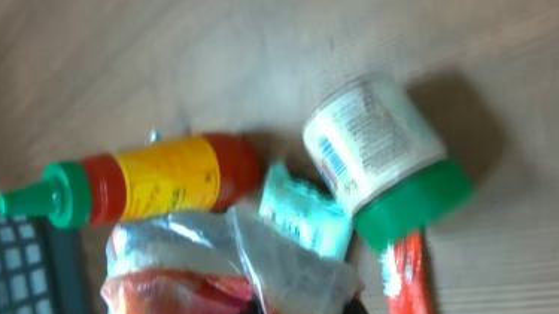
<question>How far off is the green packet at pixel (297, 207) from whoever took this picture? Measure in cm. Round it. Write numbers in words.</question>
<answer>thirty-four centimetres</answer>
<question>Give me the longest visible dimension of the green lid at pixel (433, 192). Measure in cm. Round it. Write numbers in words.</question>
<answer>six centimetres</answer>
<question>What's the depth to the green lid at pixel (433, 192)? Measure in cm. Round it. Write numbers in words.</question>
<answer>twenty-four centimetres</answer>
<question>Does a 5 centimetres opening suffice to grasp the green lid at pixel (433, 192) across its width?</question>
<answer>yes</answer>
